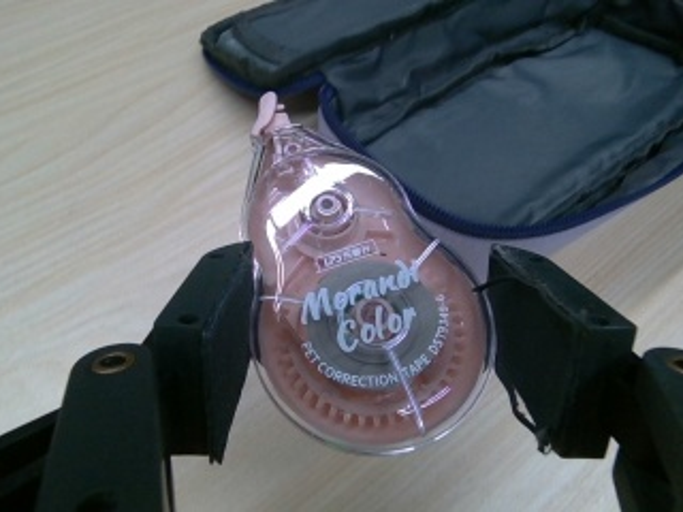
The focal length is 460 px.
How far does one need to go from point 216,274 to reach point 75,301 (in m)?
0.14

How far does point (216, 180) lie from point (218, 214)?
2.2cm

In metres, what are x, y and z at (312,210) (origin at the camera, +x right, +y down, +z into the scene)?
(-0.006, -0.010, 0.096)

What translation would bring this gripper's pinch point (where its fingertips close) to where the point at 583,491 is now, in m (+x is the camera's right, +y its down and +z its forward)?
(0.074, 0.072, 0.043)

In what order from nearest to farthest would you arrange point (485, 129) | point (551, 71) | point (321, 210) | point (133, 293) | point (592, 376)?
point (592, 376), point (321, 210), point (133, 293), point (485, 129), point (551, 71)

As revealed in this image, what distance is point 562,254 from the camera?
206mm

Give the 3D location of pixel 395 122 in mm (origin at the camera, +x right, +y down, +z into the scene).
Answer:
(29, -71, 246)

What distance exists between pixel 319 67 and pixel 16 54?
0.648 ft

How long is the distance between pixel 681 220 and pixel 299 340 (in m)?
0.22

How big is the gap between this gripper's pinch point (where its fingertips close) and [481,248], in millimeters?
73

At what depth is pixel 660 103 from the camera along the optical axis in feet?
0.81

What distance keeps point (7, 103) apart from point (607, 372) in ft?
1.02

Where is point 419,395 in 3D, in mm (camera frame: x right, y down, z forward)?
(14, 25, 82)

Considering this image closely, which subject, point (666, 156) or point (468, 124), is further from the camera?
point (468, 124)

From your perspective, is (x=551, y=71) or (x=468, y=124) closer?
(x=468, y=124)

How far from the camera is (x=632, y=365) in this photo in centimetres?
7.0

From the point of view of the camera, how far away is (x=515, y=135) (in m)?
0.24

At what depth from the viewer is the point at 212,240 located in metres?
0.21

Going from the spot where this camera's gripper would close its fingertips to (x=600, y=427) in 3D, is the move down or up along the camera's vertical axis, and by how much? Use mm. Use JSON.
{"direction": "down", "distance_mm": 20}

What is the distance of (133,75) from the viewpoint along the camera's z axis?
269mm

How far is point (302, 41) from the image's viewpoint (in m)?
0.24

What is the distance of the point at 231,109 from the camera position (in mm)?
255

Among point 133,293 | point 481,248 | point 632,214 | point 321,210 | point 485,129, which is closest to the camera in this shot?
point 321,210

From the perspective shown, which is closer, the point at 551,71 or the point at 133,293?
the point at 133,293

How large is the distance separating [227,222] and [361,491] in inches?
4.94

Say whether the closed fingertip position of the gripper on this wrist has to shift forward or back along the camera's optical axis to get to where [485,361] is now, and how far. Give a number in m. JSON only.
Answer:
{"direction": "back", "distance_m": 0.026}

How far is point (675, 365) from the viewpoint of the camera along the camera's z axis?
2.60 inches
